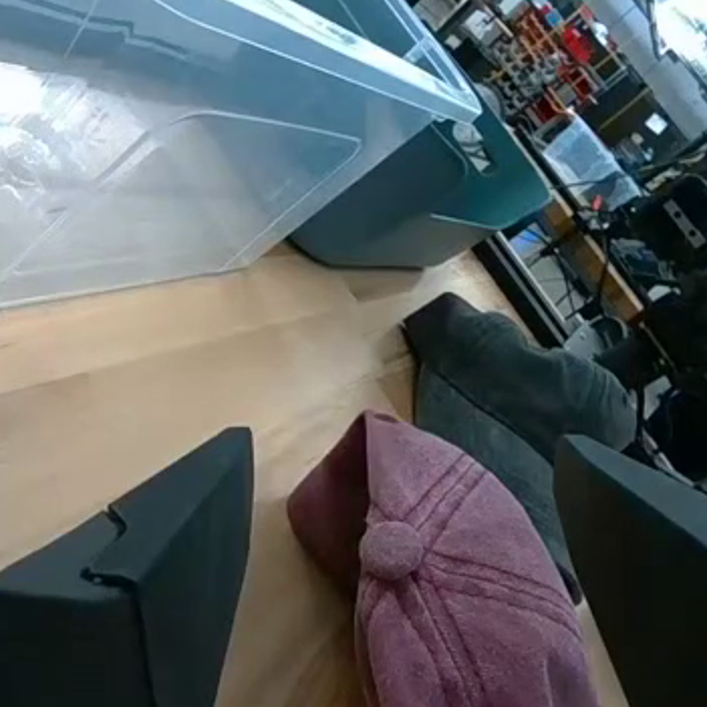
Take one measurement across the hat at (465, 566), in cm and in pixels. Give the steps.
True size ≈ 6.1 cm
Edges: (356, 614), (537, 535)
Size in the image = √((537 - 356)² + (614 - 535)²) = 197 px
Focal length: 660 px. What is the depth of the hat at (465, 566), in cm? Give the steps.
Distance from the camera = focal length · true size / size in the image = 660 · 6.1 / 197 = 20.4 cm
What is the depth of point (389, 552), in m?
0.186
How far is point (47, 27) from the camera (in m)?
0.139
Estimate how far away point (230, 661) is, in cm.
23.7
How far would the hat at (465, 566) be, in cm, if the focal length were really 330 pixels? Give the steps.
Distance from the camera = focal length · true size / size in the image = 330 · 6.1 / 197 = 10.2 cm
